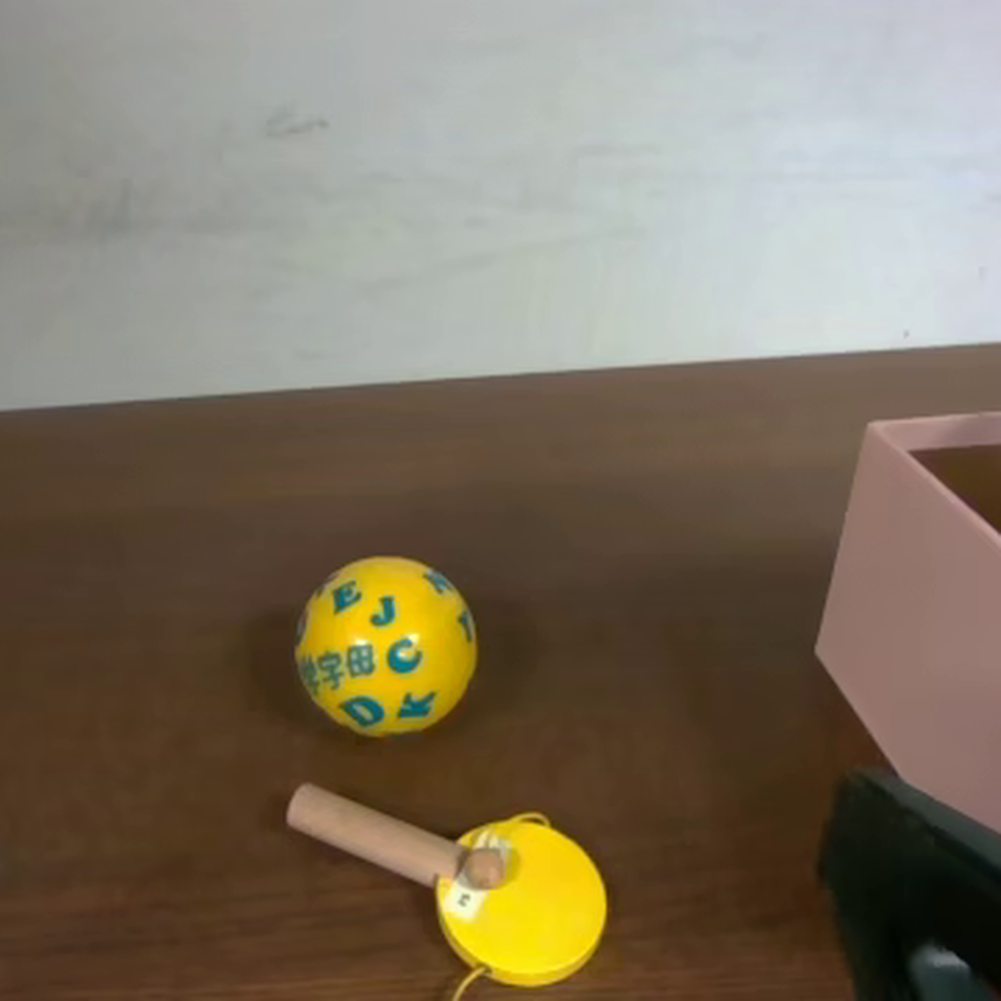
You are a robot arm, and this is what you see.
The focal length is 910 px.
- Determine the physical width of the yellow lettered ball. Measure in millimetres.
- 64 mm.
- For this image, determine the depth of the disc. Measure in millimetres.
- 256 mm.
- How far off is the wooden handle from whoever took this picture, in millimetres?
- 274 mm.
